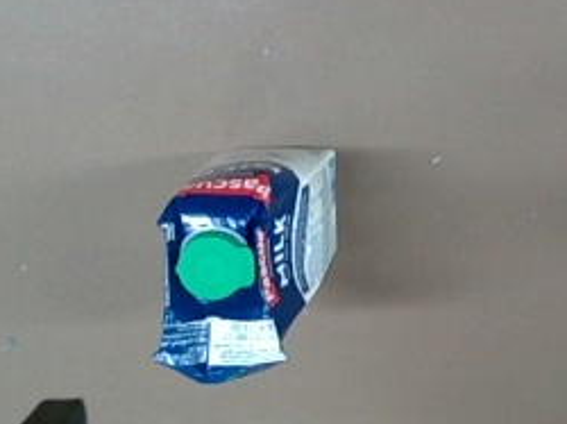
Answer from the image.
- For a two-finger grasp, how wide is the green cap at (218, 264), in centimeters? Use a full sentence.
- The span of the green cap at (218, 264) from edge to edge is 3.5 centimeters.
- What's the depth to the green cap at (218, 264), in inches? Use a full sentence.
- Relative to the camera, the green cap at (218, 264) sits at a depth of 15.8 inches.
